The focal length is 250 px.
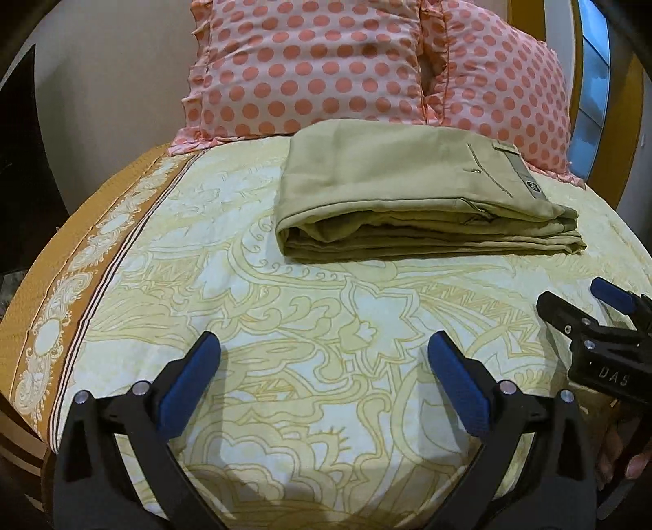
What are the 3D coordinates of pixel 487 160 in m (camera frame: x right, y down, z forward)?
(0.215, -0.141, 0.258)

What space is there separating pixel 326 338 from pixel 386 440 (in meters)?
0.059

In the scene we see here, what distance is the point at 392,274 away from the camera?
0.156 meters

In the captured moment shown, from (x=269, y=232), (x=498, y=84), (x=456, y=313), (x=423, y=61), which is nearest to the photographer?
(x=456, y=313)

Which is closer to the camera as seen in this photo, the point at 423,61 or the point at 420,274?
the point at 420,274

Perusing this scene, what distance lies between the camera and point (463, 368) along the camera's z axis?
0.079m

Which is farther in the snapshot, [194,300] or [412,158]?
[412,158]

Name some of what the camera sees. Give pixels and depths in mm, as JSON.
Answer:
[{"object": "khaki pants", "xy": [408, 196], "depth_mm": 152}]

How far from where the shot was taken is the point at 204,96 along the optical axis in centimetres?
32.6

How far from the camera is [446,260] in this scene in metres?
0.165

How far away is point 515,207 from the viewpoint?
0.151 metres

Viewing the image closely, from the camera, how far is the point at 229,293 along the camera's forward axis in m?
0.143

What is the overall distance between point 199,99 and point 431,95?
1.514 ft

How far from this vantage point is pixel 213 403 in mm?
94

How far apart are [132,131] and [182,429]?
702 millimetres

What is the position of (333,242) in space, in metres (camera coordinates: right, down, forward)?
(0.006, -0.016, 0.166)

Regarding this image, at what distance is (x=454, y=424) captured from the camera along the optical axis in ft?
0.274

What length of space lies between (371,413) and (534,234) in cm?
20.9
